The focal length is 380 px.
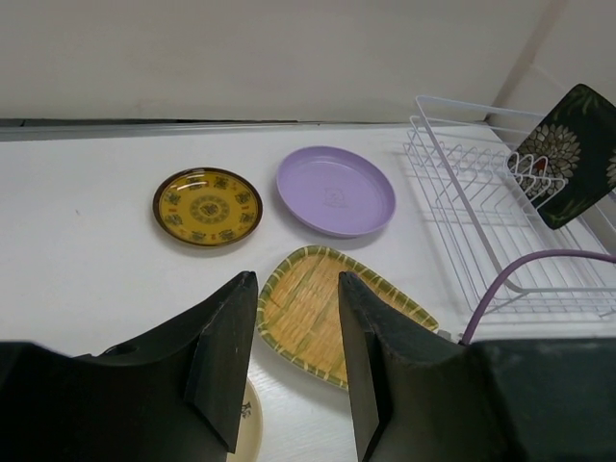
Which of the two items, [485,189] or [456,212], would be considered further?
[485,189]

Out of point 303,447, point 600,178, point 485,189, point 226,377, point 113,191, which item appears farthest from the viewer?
point 485,189

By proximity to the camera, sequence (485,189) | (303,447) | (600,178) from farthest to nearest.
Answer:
(485,189)
(600,178)
(303,447)

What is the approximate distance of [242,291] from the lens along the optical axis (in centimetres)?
11.8

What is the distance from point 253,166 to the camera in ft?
2.03

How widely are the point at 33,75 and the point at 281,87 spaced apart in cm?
37.7

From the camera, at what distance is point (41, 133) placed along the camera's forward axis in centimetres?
56.6

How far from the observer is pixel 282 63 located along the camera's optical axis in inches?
25.53

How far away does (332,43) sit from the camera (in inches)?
25.73

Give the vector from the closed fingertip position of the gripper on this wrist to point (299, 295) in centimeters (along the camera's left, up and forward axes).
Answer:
(0.8, -5.8, 32.6)

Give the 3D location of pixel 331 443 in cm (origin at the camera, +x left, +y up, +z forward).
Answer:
(-2.1, -21.3, 38.6)

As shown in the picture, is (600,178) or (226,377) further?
(600,178)

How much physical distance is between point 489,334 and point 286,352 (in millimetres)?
298

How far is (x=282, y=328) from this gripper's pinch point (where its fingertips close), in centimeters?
30.1

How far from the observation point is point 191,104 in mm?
649

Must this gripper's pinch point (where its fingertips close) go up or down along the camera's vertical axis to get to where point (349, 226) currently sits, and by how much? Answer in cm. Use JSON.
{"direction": "up", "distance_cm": 3.1}

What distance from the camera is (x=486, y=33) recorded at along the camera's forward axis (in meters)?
0.75

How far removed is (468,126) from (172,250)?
737 millimetres

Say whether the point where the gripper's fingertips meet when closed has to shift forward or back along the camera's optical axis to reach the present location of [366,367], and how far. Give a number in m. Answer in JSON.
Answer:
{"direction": "back", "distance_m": 0.071}

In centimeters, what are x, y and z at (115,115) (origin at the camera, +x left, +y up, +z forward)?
(32.3, 20.0, 61.5)

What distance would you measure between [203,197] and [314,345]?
267 millimetres

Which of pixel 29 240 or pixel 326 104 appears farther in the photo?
pixel 326 104

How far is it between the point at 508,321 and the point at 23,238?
25.60 inches

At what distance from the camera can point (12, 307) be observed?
396mm

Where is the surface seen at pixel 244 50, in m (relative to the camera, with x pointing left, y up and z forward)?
(0.107, 0.303, 0.610)

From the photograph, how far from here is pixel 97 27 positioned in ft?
1.68

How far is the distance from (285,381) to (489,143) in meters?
0.72
